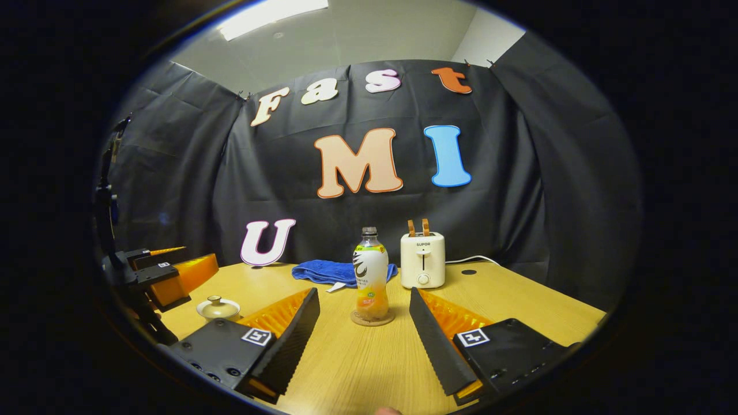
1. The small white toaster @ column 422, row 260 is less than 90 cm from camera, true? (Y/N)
Y
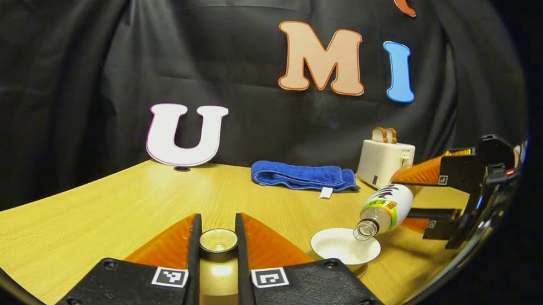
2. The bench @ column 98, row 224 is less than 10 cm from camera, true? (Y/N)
N
